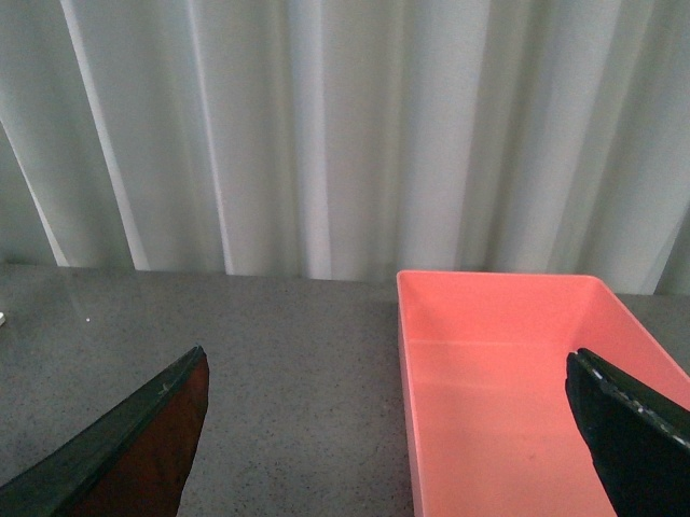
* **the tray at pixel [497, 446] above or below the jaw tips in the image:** below
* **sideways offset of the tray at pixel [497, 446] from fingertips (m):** right 0.140
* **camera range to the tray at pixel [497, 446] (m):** 0.417
